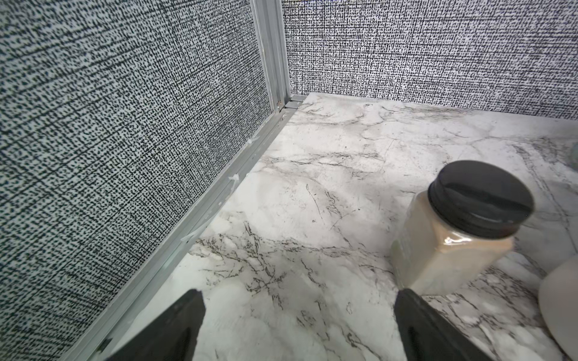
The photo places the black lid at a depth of 10 cm.
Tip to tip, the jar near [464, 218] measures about 11 cm.
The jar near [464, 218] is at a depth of 10 cm.
